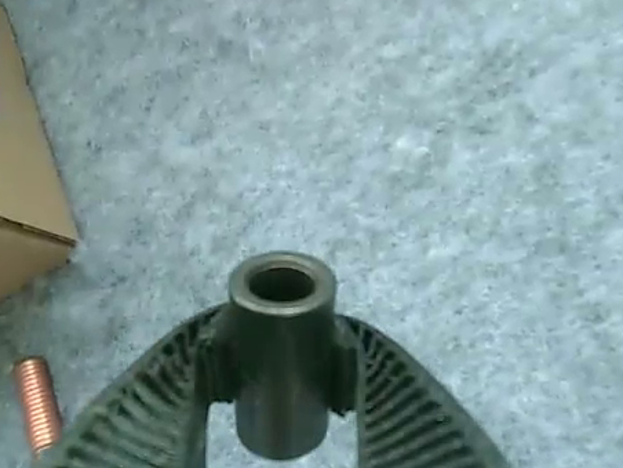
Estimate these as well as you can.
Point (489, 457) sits 86 mm from the camera.
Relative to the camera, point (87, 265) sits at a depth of 191 mm.
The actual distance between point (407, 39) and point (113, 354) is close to 122 mm.
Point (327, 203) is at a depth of 168 mm.
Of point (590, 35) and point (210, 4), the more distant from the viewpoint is point (210, 4).
